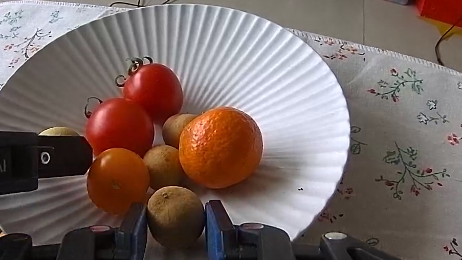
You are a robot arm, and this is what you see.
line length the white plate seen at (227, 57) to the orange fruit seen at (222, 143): 99 mm.
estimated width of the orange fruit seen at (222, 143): 41 mm.
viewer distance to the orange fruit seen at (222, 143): 171 mm.
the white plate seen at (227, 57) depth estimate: 253 mm.
